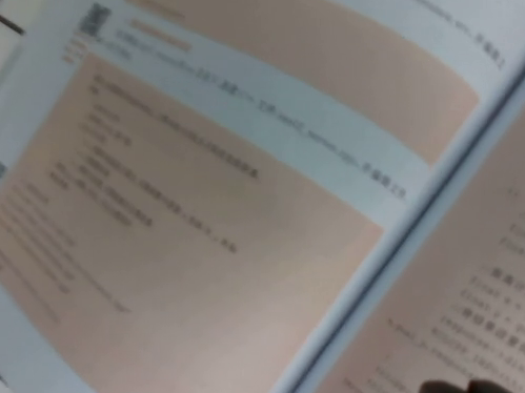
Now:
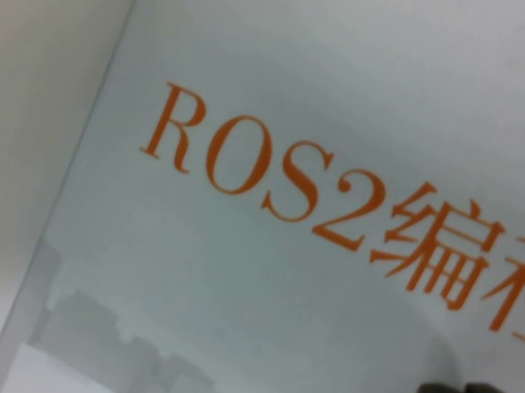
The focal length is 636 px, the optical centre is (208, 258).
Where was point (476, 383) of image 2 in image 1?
on the gripper
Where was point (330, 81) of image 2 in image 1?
out of view
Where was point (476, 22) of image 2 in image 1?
out of view
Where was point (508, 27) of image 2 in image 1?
out of view
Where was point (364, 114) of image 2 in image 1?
out of view
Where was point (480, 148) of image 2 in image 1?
out of view
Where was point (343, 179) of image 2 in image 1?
out of view
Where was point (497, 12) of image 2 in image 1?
out of view
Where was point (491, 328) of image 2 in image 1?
out of view
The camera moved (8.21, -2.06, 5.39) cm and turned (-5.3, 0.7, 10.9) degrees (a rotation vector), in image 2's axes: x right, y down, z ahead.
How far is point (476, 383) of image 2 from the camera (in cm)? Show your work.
Same point in image 1: it moves with the camera, so can't triangulate
Estimated depth ~ 11.5 cm
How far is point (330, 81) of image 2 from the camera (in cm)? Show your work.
Same point in image 1: out of view, so can't triangulate
Estimated depth ~ 13.0 cm
